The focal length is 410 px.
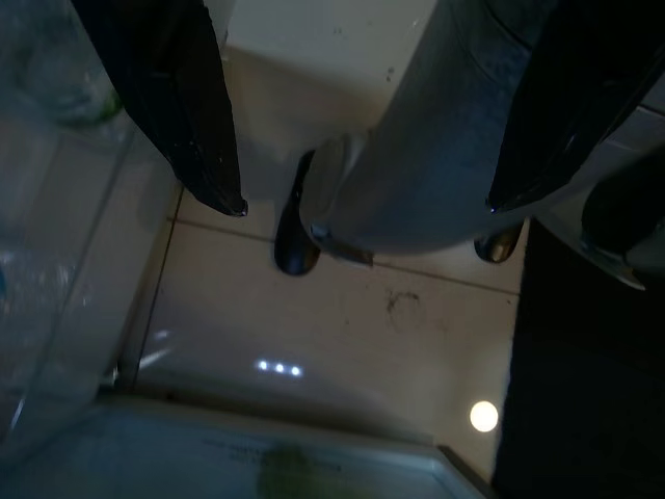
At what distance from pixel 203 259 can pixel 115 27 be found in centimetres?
57.3

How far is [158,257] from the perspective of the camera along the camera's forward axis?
0.603 m

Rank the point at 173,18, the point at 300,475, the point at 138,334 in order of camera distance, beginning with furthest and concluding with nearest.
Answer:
the point at 138,334, the point at 300,475, the point at 173,18

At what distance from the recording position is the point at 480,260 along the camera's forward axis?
0.669 m

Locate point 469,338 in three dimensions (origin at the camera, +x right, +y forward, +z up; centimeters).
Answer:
(21.7, 65.5, -12.9)

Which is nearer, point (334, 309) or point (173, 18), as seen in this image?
point (173, 18)

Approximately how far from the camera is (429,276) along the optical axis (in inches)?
25.84

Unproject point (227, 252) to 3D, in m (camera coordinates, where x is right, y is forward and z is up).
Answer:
(-0.158, 0.617, 0.008)

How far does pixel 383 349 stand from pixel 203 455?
0.978 feet

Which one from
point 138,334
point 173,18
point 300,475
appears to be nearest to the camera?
point 173,18

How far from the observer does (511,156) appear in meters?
0.101

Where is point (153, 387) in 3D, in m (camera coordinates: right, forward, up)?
(-0.258, 0.591, -0.187)

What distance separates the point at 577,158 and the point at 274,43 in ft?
2.148

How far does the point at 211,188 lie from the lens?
9.5cm

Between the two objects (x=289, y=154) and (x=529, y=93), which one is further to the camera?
(x=289, y=154)

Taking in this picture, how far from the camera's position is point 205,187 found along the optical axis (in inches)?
3.70

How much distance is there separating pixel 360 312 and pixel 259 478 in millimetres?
279

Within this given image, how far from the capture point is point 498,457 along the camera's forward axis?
2.112 ft

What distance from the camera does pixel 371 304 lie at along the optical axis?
25.24 inches

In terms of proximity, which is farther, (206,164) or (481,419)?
(481,419)

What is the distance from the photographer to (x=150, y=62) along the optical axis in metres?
0.066

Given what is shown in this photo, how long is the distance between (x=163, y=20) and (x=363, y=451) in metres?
0.568

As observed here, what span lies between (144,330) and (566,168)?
2.014 ft
